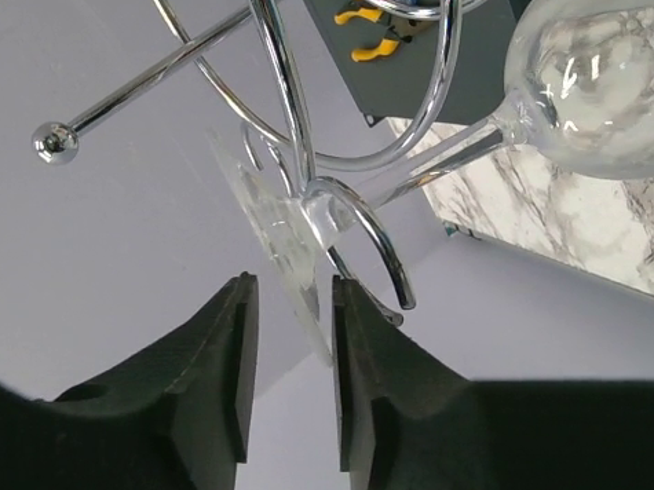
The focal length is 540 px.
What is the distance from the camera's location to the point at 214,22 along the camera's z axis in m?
0.579

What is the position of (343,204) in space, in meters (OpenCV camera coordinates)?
(0.004, -0.011, 0.140)

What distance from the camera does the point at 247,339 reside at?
12.1cm

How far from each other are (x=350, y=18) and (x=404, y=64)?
73 millimetres

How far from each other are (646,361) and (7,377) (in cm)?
65.2

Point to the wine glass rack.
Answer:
[274,39]

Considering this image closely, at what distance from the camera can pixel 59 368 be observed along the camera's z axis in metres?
0.615

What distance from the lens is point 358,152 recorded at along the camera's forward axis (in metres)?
0.697

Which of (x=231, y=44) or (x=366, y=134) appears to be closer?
(x=231, y=44)

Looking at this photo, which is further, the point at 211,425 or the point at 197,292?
the point at 197,292

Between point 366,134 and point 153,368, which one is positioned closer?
point 153,368

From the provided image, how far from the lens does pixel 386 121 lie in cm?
69.6

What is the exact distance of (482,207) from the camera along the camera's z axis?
2.054ft

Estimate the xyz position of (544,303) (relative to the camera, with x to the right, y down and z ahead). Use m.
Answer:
(0.243, 0.065, 0.608)

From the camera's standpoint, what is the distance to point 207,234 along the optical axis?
64.5 centimetres

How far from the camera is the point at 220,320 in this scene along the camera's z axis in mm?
108

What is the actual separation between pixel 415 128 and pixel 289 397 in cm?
58.4

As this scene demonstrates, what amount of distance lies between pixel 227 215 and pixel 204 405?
0.582 metres
